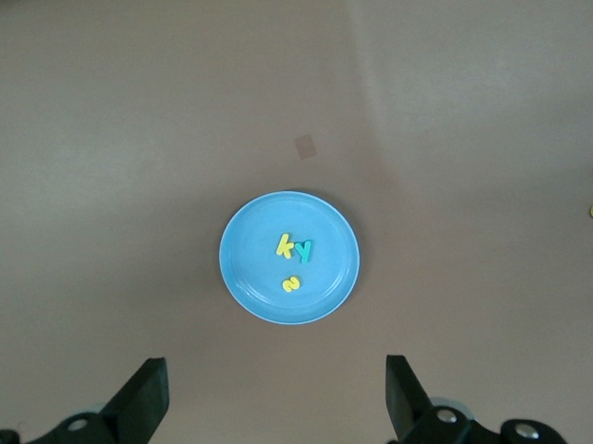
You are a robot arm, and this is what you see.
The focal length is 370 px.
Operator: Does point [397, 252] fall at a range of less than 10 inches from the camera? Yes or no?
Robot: No
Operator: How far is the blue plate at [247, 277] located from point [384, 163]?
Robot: About 10.1 inches
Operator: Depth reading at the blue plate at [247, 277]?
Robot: About 21.5 inches
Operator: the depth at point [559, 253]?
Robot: About 20.4 inches
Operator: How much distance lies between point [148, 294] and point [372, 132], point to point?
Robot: About 16.3 inches
